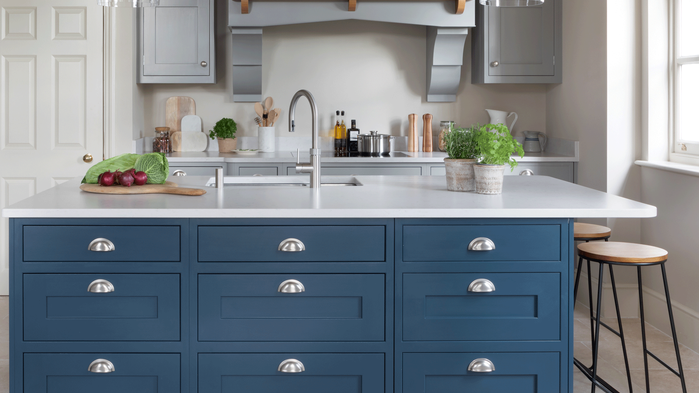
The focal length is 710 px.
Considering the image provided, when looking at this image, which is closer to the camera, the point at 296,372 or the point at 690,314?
the point at 296,372

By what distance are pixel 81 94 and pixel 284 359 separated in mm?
2863

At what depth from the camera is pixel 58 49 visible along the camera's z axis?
4476 millimetres

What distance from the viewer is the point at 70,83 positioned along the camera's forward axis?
4505 mm

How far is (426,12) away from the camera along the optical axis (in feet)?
15.4

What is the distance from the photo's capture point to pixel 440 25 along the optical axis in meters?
4.71

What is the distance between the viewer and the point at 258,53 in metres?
4.79

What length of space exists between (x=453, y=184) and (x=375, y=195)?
0.34 metres

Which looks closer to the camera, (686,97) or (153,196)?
(153,196)

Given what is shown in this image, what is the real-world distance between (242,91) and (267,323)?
278cm

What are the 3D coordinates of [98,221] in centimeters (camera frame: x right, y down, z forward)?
(-84, 9, 232)

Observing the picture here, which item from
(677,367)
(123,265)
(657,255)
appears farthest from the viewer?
(677,367)

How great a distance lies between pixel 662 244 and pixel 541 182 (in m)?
1.27

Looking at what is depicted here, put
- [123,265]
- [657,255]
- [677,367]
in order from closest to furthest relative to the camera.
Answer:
[123,265] → [657,255] → [677,367]

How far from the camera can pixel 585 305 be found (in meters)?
4.69

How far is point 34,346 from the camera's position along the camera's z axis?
7.66 feet

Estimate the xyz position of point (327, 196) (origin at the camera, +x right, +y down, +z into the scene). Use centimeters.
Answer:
(-8, 0, 267)

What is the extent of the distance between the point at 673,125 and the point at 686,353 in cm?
126

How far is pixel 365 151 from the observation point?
192 inches

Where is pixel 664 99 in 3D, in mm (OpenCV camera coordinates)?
(1777, -556, 4241)

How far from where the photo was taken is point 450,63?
16.3 ft

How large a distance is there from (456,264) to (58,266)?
1.35 meters
